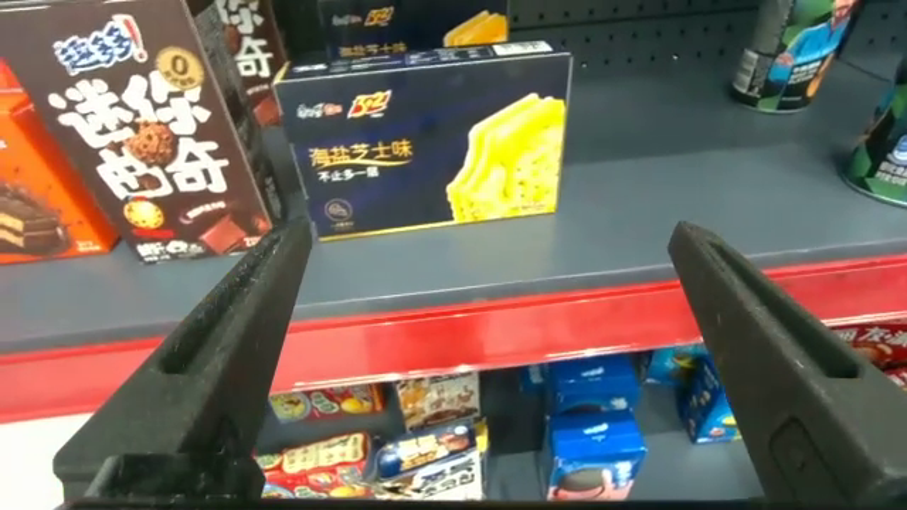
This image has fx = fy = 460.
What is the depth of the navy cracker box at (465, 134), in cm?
25.9
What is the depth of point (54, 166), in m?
0.227
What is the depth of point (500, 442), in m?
0.597
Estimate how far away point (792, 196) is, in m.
0.316
